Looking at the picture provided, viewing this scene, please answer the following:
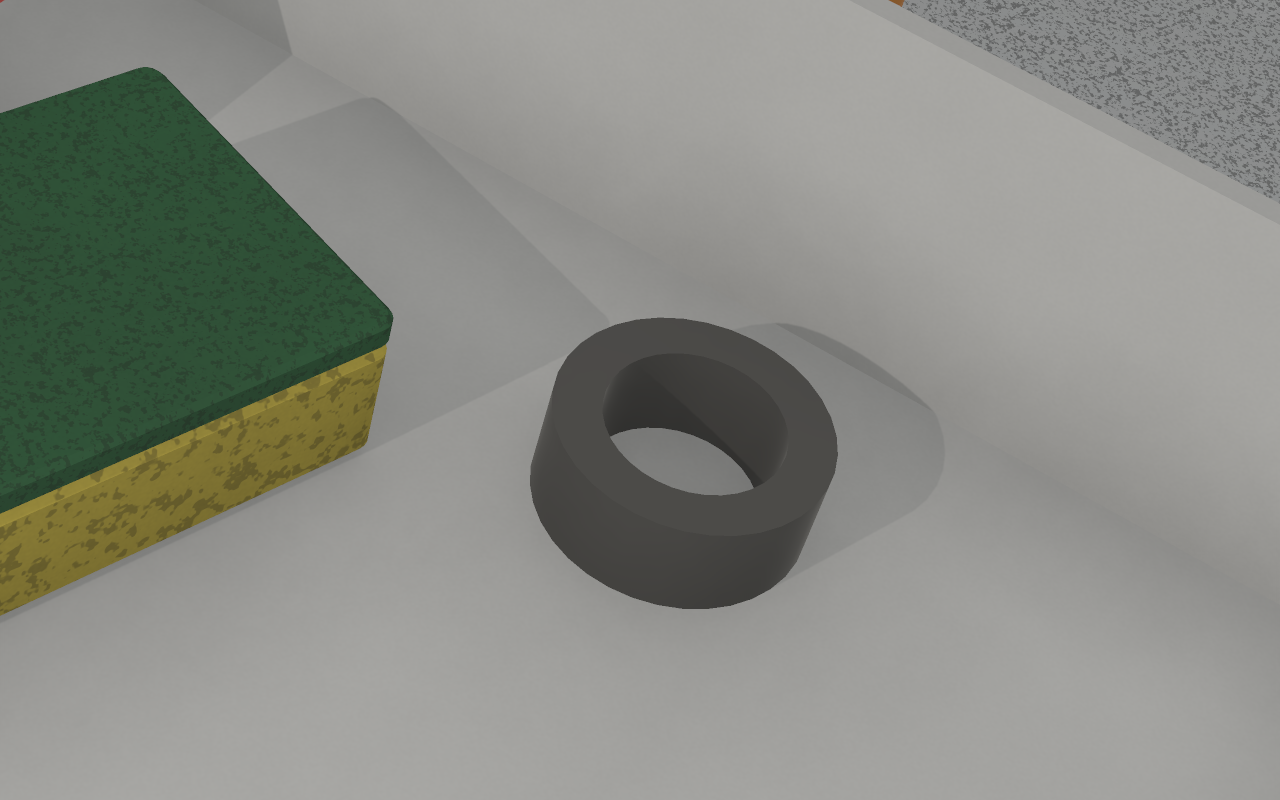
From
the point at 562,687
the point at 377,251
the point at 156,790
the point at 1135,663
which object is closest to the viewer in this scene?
the point at 156,790

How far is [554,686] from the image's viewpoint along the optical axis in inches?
14.88

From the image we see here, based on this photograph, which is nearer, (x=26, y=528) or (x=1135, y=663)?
(x=26, y=528)

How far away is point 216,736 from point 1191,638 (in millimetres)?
170

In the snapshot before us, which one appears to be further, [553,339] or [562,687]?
[553,339]

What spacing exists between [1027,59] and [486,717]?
1.480 m

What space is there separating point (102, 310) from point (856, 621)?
134 millimetres

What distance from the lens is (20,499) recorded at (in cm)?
34.4

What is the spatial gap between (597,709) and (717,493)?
54mm

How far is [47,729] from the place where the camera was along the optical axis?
0.352 metres

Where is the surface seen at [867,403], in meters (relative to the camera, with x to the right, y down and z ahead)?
(0.042, 0.001, 0.439)

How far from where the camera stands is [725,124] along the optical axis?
42.7cm

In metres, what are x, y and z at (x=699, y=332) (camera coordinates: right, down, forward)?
(0.010, -0.012, 0.414)

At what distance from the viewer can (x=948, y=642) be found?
0.403m

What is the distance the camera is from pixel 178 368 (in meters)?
0.364

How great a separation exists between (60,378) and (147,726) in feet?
0.176

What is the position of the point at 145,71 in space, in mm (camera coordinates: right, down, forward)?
(-85, -56, 409)

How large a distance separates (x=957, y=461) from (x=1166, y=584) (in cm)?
4.3

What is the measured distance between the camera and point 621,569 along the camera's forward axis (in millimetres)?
391

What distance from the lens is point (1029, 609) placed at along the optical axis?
1.354 feet

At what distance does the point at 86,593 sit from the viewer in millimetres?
370

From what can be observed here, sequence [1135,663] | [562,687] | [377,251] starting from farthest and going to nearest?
[377,251] > [1135,663] > [562,687]
